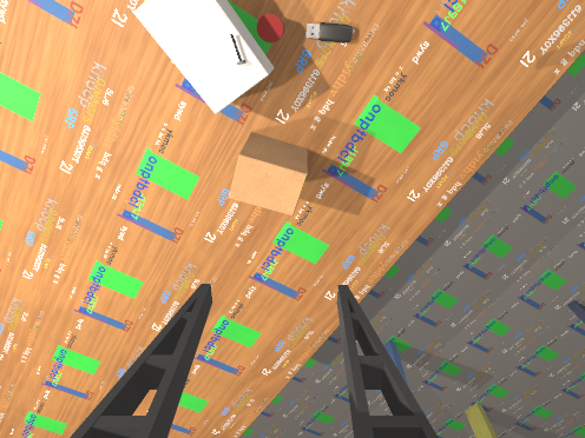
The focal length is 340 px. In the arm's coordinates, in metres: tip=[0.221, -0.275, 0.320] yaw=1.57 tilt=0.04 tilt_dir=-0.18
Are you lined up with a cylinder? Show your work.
Cylinder: pixel (270, 28)
Going straight down, the gripper lands at: (293, 132)
Gap right in the image: about -0.019 m
Gap up in the image: about 0.099 m
Image right, in the arm's axes = (cos(yaw), sin(yaw)) = (cos(1.57), sin(1.57)) = (0.001, 1.000)
Image up, in the arm's axes = (-sin(yaw), cos(yaw)) = (-1.000, 0.001)
Move = gap right * image right + gap up * image up = -0.019 * (0.001, 1.000) + 0.099 * (-1.000, 0.001) = (-0.099, -0.019) m
Target = tip + move = (0.221, -0.275) + (-0.099, -0.019) = (0.122, -0.294) m
Length of the move = sqrt((-0.099)^2 + (-0.019)^2) = 0.101 m
Lined up (within 0.02 m)? 0.101 >= 0.02, so no
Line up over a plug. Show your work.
Plug: pixel (329, 32)
Going straight down, the gripper lands at: (293, 132)
Gap right in the image: about 0.033 m
Gap up in the image: about 0.097 m
Image right, in the arm's axes = (cos(yaw), sin(yaw)) = (cos(1.57), sin(1.57)) = (0.001, 1.000)
Image up, in the arm's axes = (-sin(yaw), cos(yaw)) = (-1.000, 0.001)
Move = gap right * image right + gap up * image up = 0.033 * (0.001, 1.000) + 0.097 * (-1.000, 0.001) = (-0.097, 0.033) m
Target = tip + move = (0.221, -0.275) + (-0.097, 0.033) = (0.124, -0.242) m
Length of the move = sqrt((-0.097)^2 + 0.033^2) = 0.102 m
Lined up before the move (within 0.02 m)? 0.102 >= 0.02, so no
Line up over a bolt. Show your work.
Bolt: pixel (238, 54)
Going straight down, the gripper lands at: (293, 132)
Gap right in the image: about -0.041 m
Gap up in the image: about 0.080 m
Image right, in the arm's axes = (cos(yaw), sin(yaw)) = (cos(1.57), sin(1.57)) = (0.001, 1.000)
Image up, in the arm's axes = (-sin(yaw), cos(yaw)) = (-1.000, 0.001)
Move = gap right * image right + gap up * image up = -0.041 * (0.001, 1.000) + 0.080 * (-1.000, 0.001) = (-0.080, -0.041) m
Target = tip + move = (0.221, -0.275) + (-0.080, -0.041) = (0.141, -0.316) m
Length of the move = sqrt((-0.080)^2 + (-0.041)^2) = 0.090 m
Lined up before the move (within 0.02 m)? 0.090 >= 0.02, so no
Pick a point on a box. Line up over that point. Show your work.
Box: pixel (270, 174)
Going straight down, the gripper lands at: (293, 132)
Gap right in the image: about -0.017 m
Gap up in the image: about -0.018 m
Image right, in the arm's axes = (cos(yaw), sin(yaw)) = (cos(1.57), sin(1.57)) = (0.001, 1.000)
Image up, in the arm's axes = (-sin(yaw), cos(yaw)) = (-1.000, 0.001)
Move = gap right * image right + gap up * image up = -0.017 * (0.001, 1.000) + (-0.018) * (-1.000, 0.001) = (0.018, -0.017) m
Target = tip + move = (0.221, -0.275) + (0.018, -0.017) = (0.239, -0.292) m
Length of the move = sqrt(0.018^2 + (-0.017)^2) = 0.025 m
Lined up before the move (within 0.02 m)? 0.025 >= 0.02, so no
